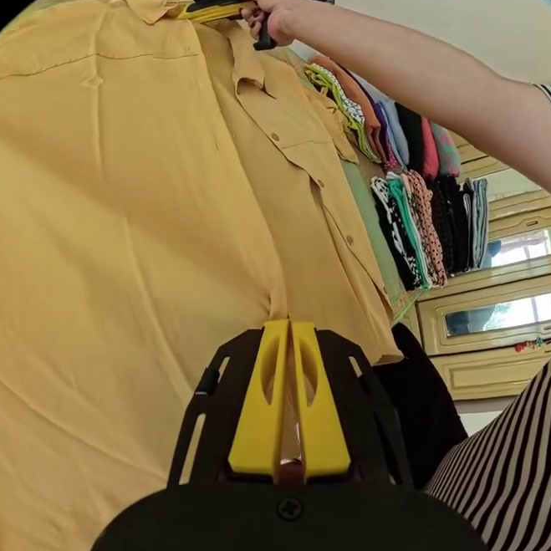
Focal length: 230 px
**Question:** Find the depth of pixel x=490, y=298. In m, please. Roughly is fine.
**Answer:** Seen from the camera, pixel x=490, y=298 lies at a depth of 0.93 m.

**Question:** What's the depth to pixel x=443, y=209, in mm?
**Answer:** Measured from the camera, pixel x=443, y=209 is 760 mm away.

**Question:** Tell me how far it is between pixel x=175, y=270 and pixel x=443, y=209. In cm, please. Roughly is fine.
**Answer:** In the real scene, pixel x=175, y=270 and pixel x=443, y=209 are separated by 96 cm, point to point.

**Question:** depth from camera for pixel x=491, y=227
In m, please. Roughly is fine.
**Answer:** Seen from the camera, pixel x=491, y=227 lies at a depth of 0.92 m.

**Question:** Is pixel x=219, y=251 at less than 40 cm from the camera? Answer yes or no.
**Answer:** yes

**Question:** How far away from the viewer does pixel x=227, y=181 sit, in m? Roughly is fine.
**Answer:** From where the picture was taken, pixel x=227, y=181 is about 0.21 m away.

